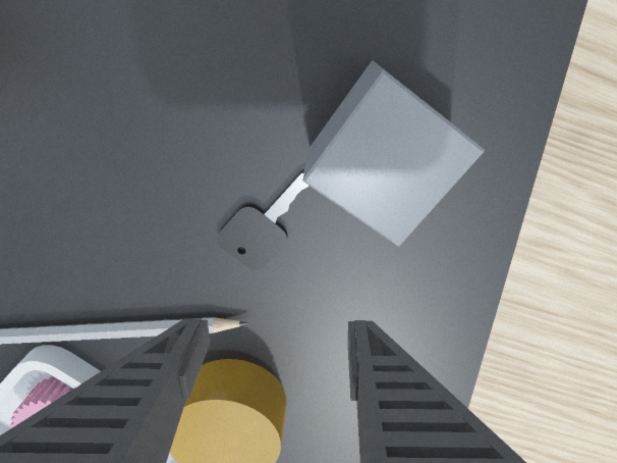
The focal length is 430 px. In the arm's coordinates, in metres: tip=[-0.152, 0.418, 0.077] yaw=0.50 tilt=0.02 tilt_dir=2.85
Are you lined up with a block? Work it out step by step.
Block: at (388, 155)
Spot straight below the gripper: (308, 173)
Gap right in the picture ≈ 0.028 m
Gap up in the picture ≈ 0.019 m
Picture right, in the arm's axes = (cos(yaw), sin(yaw)) = (cos(0.50), sin(0.50)) = (0.878, 0.479)
Picture up, in the arm's axes = (-sin(yaw), cos(yaw)) = (-0.479, 0.878)
Move = gap right · picture right + gap up · picture up = 0.028 · (0.878, 0.479) + 0.019 · (-0.479, 0.878) = (0.015, 0.030) m
Target = tip + move = (-0.152, 0.418) + (0.015, 0.030) = (-0.137, 0.448) m
Distance to move = √(0.015² + 0.030²) = 0.034 m
Lined up (within 0.02 m)? 0.034 ≥ 0.02, so no
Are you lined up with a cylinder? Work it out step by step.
Cylinder: at (231, 416)
Spot straight below the gripper: (308, 173)
Gap right in the picture ≈ -0.038 m
Gap up in the picture ≈ -0.116 m
Picture right, in the arm's axes = (cos(yaw), sin(yaw)) = (cos(0.50), sin(0.50)) = (0.878, 0.479)
Picture up, in the arm's axes = (-sin(yaw), cos(yaw)) = (-0.479, 0.878)
Move = gap right · picture right + gap up · picture up = -0.038 · (0.878, 0.479) + (-0.116) · (-0.479, 0.878) = (0.022, -0.120) m
Target = tip + move = (-0.152, 0.418) + (0.022, -0.120) = (-0.130, 0.298) m
Distance to move = √(0.022² + (-0.120)²) = 0.122 m
Lined up (within 0.02 m)? 0.122 ≥ 0.02, so no
